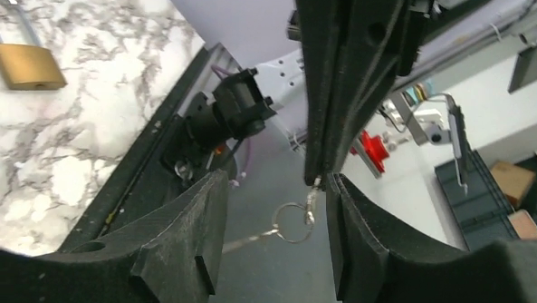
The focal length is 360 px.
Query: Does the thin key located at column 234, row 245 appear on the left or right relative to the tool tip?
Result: left
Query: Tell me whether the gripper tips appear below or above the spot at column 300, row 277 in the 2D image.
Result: above
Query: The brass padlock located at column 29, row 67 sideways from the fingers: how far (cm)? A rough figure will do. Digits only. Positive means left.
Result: +26
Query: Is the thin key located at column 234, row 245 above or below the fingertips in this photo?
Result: below
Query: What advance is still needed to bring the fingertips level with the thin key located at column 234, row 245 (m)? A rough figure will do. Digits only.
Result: 0.13
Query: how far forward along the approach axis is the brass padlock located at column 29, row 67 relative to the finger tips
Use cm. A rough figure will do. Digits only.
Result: 20
